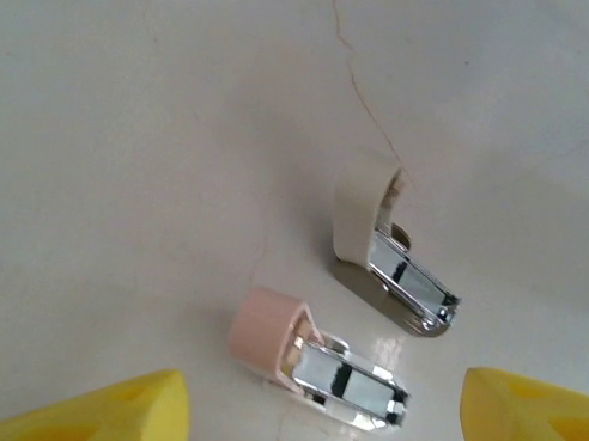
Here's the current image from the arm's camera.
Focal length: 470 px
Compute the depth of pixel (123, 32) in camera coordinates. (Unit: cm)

The z-distance from the camera to pixel (123, 32) is 19.9 centimetres.

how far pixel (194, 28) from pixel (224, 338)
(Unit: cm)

distance from pixel (194, 28) to pixel (224, 338) is roughly 13.6 centimetres

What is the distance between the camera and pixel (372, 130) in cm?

Looking through the camera, pixel (372, 130) is about 23.5 centimetres away.

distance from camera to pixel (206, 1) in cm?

The distance between the lens and pixel (206, 1) is 21.6 centimetres.

